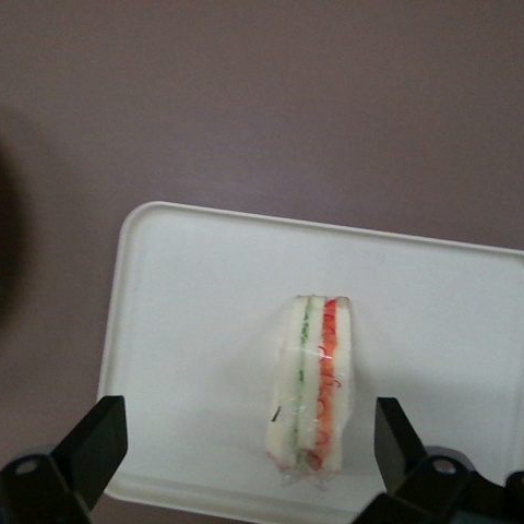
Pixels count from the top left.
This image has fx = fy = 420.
Q1. teleop here, will the plastic-wrapped triangular white-bread sandwich near 310,409 fit between the pads at 4 cm open?
A1. No.

Q2. Say the depth of the plastic-wrapped triangular white-bread sandwich near 310,409. [cm]
A2. Approx. 33.2 cm.

Q3. length the plastic-wrapped triangular white-bread sandwich near 310,409 please
[cm]
A3. Approx. 14.6 cm.

Q4. How far into the scene is the tray near 453,317, counting from the camera in cm?
A4. Approx. 36.8 cm.

